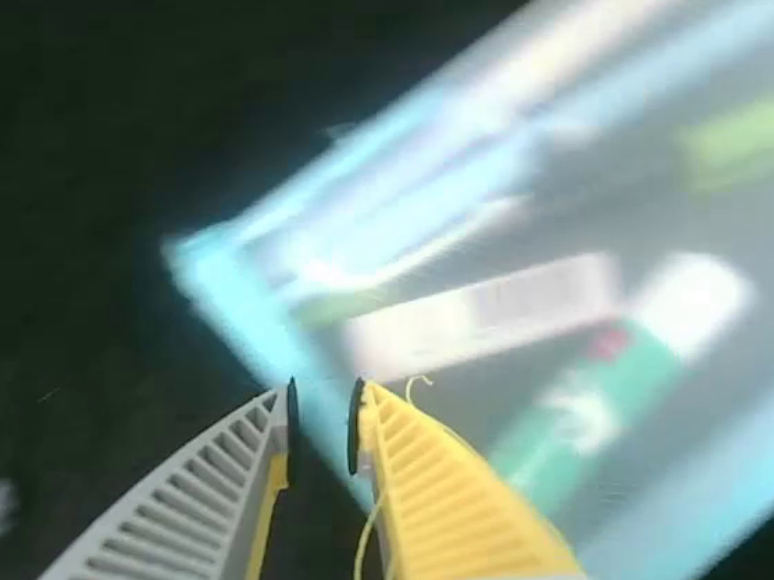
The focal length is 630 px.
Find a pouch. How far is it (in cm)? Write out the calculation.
Location: (559, 242)
Endpoints: (448, 62), (763, 521)
Apparent size = √((763 - 448)² + (521 - 62)²) = 557 px
Real size ≈ 13.9 cm
Depth = focal length × real size / apparent size = 630 × 13.9 / 557 = 15.7 cm
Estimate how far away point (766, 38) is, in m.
0.16
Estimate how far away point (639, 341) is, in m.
0.16
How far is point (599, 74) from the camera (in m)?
0.16
